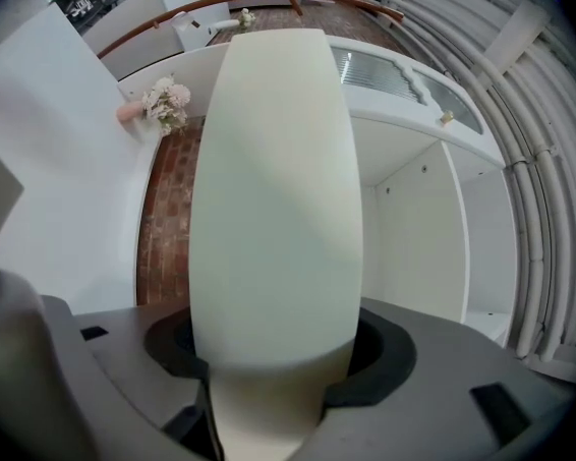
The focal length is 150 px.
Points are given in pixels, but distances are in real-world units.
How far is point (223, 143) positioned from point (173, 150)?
0.692m

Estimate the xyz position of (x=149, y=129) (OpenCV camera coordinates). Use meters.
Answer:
(-0.494, -0.356, 0.357)

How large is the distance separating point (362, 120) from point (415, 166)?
6.93 inches

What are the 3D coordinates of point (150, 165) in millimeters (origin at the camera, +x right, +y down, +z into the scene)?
(-487, -225, 395)

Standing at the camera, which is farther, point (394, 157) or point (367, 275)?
point (367, 275)

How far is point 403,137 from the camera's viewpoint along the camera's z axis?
0.671 feet

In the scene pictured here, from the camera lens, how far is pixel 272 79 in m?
0.058

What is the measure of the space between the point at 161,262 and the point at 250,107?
605mm

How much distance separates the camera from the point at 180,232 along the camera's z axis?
0.459m

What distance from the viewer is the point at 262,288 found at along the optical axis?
0.057 m

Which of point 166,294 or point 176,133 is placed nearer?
point 166,294

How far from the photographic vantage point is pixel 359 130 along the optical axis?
0.663ft

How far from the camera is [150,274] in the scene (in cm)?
42.2

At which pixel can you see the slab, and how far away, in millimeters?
(274, 196), 56 millimeters

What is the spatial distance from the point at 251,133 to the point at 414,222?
35.8cm

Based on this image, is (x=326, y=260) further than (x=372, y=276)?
No

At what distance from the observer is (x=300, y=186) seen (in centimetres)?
5.8

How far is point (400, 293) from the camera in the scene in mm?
311
